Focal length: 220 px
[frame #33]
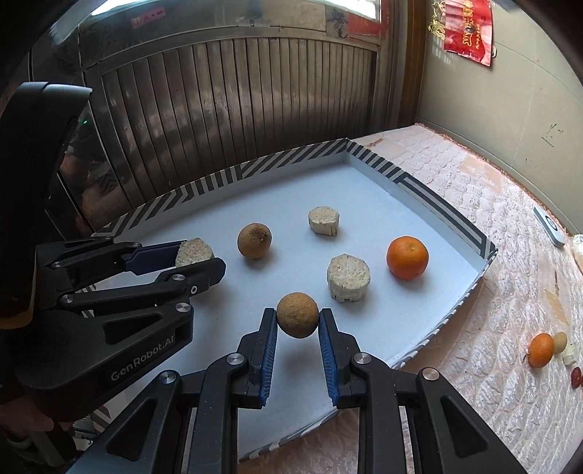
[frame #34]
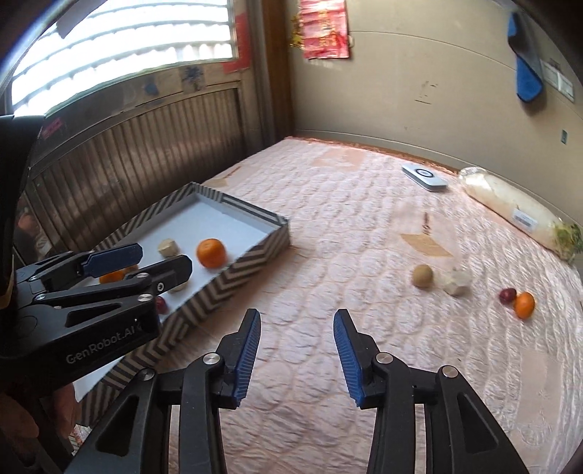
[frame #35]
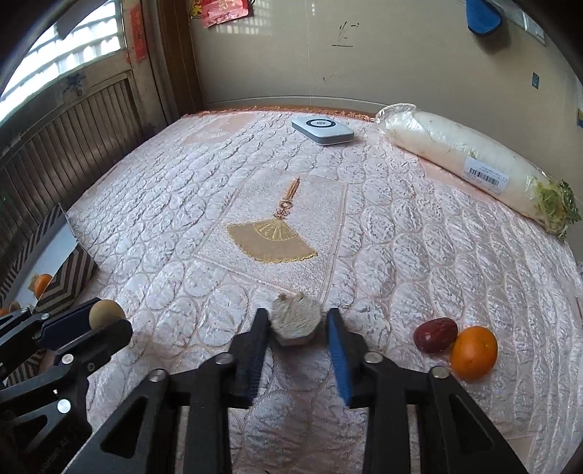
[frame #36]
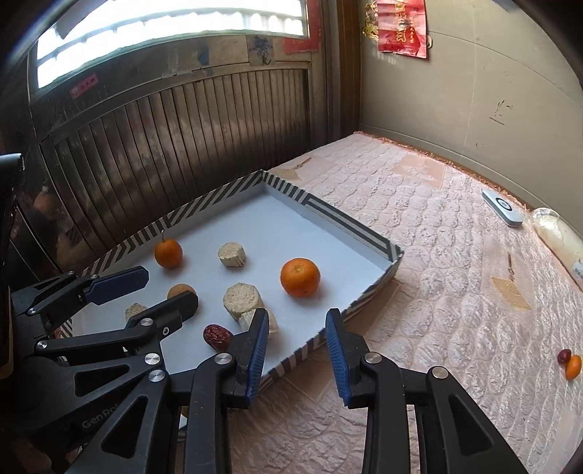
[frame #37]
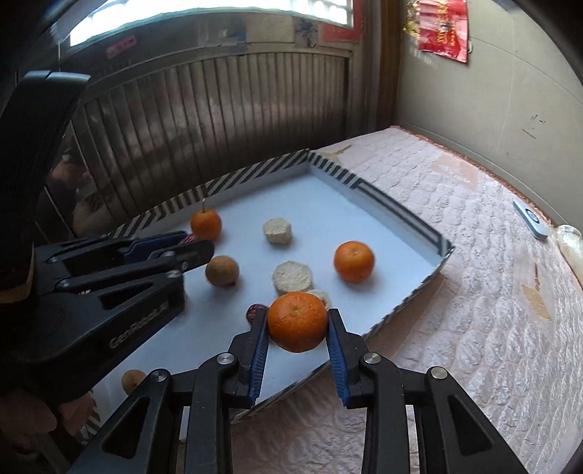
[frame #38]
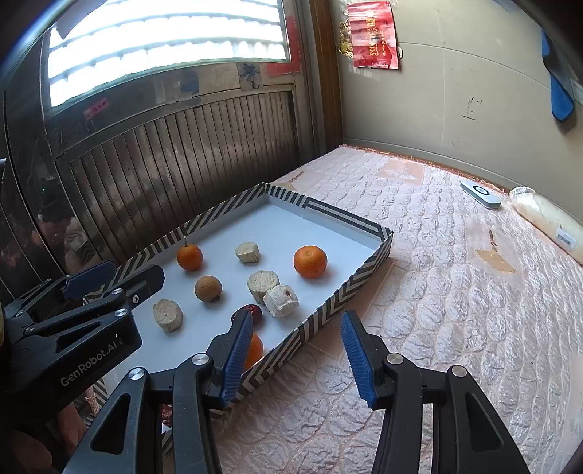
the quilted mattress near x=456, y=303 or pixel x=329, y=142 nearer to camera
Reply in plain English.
Closer: the quilted mattress near x=456, y=303
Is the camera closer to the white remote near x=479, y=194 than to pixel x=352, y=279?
No.
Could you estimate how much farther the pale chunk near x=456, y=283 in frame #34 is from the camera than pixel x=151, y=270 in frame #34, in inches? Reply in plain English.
Around 3.0 in, I think.
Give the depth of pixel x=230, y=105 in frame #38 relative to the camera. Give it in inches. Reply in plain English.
Looks like 16.1 in.
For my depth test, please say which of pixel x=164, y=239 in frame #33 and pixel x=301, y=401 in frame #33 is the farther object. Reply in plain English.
Pixel x=164, y=239 in frame #33, it's more distant.
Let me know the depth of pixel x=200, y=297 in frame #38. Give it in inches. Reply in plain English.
About 8.3 in.
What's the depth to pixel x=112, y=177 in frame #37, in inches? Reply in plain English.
Depth: 9.5 in.
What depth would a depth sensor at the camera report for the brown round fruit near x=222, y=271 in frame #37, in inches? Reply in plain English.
I'd say 6.7 in.
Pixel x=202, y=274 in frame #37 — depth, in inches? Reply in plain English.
I'd estimate 7.7 in.
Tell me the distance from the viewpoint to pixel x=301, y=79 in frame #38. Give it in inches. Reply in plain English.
Looks like 21.0 in.
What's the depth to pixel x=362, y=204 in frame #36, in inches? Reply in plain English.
I'd say 11.6 in.
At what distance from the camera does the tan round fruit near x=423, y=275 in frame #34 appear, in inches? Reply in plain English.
The depth is 7.8 in.
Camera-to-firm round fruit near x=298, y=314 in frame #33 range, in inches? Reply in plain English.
Its depth is about 4.3 in.
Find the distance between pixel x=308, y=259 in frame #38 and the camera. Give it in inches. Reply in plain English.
I'd estimate 8.5 in.
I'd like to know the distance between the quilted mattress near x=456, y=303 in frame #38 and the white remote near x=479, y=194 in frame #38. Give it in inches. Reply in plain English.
Roughly 11.9 in.
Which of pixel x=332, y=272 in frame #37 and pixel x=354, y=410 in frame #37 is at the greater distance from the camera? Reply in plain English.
Pixel x=332, y=272 in frame #37.
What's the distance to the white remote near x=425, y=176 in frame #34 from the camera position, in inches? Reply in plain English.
It's about 14.4 in away.
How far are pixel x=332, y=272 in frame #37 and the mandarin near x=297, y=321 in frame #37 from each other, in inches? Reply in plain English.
Approximately 3.8 in.
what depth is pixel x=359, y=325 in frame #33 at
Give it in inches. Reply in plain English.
It's about 5.7 in away.
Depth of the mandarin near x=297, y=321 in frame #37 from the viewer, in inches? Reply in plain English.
I'd estimate 4.0 in.
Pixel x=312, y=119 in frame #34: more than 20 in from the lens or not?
Yes.
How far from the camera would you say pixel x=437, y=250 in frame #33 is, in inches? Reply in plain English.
About 7.2 in.
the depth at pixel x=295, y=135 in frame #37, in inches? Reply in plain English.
Approximately 18.5 in.
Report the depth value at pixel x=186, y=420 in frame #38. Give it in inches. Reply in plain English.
1.7 in, roughly.
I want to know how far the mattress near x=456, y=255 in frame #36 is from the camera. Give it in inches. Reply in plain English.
Close to 8.7 in.
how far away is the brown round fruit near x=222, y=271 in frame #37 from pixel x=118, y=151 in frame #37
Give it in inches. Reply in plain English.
About 10.7 in, straight-line.
